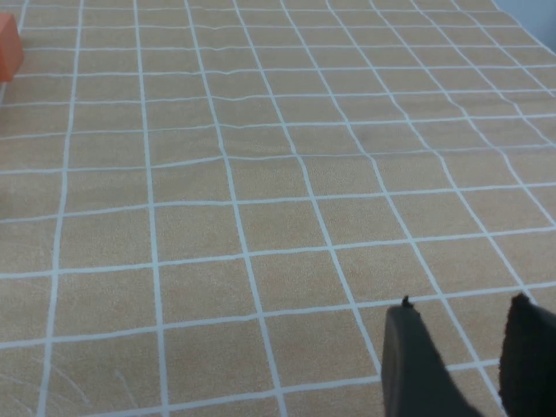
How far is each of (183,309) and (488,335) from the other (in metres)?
0.150

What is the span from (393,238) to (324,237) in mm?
40

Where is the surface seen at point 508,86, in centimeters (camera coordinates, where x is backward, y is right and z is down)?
(-45.3, 19.3, -10.2)

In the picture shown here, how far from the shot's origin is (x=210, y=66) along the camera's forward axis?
0.427 meters

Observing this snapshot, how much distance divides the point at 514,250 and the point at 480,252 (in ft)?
0.067

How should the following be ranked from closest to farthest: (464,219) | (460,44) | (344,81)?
(464,219) < (344,81) < (460,44)

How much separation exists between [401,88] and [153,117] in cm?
20.1

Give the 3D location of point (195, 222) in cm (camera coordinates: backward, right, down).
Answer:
(-29.5, -4.7, 0.8)

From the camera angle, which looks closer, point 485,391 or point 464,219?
point 485,391

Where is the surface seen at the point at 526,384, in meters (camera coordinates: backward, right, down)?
(-0.100, 0.047, 0.033)

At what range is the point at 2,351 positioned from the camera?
0.225 m

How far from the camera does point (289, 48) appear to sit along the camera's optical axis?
18.27 inches

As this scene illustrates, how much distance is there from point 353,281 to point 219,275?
70 millimetres

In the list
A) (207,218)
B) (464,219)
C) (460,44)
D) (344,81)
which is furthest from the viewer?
(460,44)

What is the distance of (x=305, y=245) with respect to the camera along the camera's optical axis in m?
0.292

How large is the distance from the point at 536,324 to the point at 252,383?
0.498 ft

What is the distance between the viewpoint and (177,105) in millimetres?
380

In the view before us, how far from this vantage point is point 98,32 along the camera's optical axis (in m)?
0.449

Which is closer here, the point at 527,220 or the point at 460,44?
the point at 527,220

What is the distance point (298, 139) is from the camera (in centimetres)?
36.5

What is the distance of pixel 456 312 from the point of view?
0.271 m

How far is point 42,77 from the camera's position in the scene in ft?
1.280

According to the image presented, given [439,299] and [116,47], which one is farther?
[116,47]
